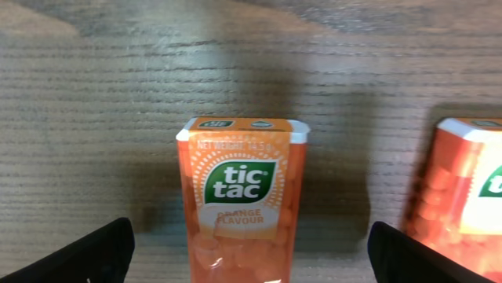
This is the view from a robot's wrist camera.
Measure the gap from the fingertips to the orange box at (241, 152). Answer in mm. 39 mm
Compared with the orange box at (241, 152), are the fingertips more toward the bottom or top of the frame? bottom
